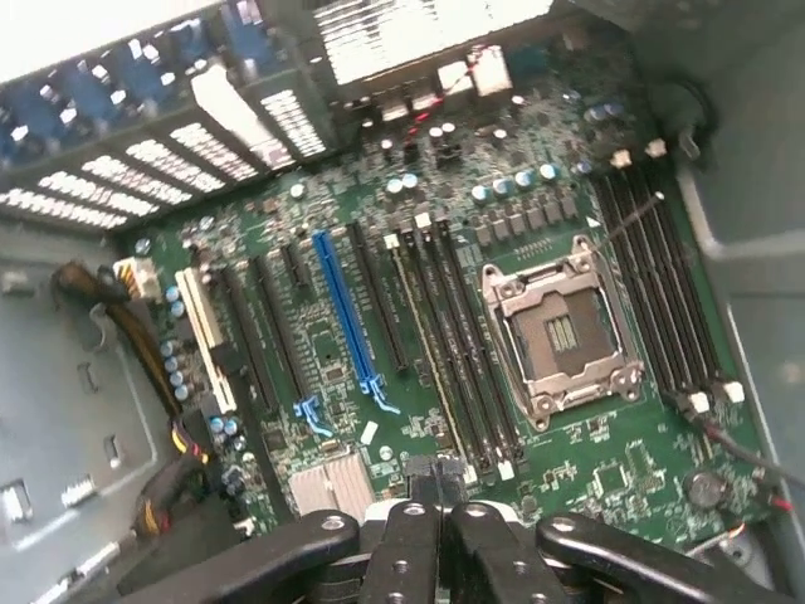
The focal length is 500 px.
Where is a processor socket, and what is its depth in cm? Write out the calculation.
Location: (560, 327)
Edges: (541, 265), (585, 403)
Size in the image = √((585 − 541)² + (403 − 265)²) = 145 px
Real size ≈ 8.4 cm
Depth = focal length × real size / size in the image = 500 × 8.4 / 145 = 29.0 cm
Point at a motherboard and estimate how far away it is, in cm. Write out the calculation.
Location: (476, 288)
Edges: (211, 429), (697, 257)
Size in the image = √((697 − 211)² + (429 − 257)²) = 516 px
Real size ≈ 30.3 cm
Depth = focal length × real size / size in the image = 500 × 30.3 / 516 = 29.4 cm
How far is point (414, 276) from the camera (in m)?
0.294
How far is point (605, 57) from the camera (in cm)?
28.9
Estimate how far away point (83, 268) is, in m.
0.236
